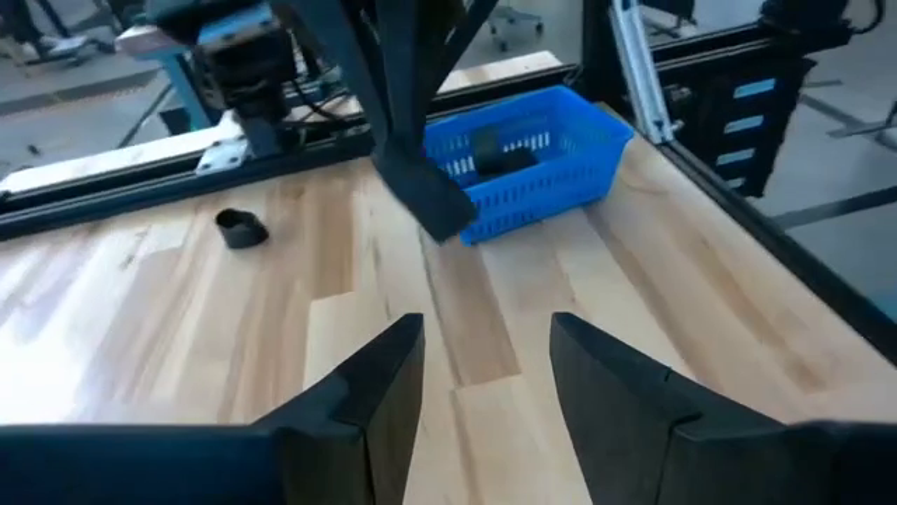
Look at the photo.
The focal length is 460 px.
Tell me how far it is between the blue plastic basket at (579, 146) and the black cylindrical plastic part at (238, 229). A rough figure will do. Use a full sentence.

The Euclidean distance from the blue plastic basket at (579, 146) to the black cylindrical plastic part at (238, 229) measures 30cm.

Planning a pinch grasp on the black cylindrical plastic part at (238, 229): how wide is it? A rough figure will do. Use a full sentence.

In reality, the black cylindrical plastic part at (238, 229) is 3cm wide.

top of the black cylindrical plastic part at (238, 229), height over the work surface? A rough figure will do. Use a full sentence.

Measured up from the work surface, the highest point of the black cylindrical plastic part at (238, 229) is at 2cm.

